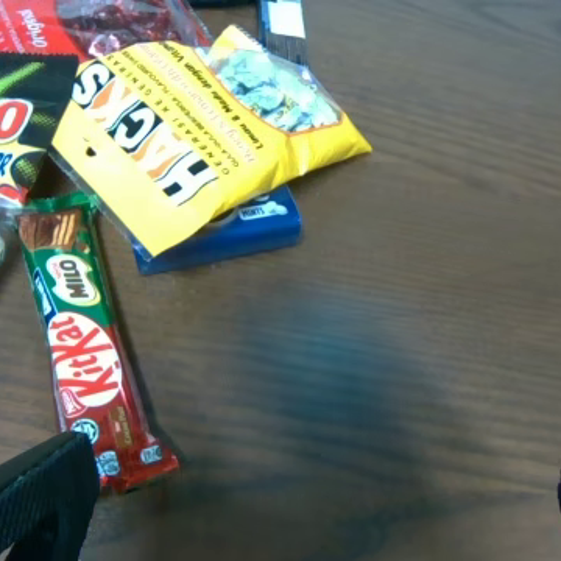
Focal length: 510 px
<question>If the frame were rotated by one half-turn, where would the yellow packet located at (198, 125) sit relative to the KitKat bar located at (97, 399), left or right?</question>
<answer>left</answer>
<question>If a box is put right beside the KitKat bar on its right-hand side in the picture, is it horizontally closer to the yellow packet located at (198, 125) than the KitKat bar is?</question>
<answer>yes</answer>
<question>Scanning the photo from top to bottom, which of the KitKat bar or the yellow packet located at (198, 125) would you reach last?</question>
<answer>the KitKat bar</answer>
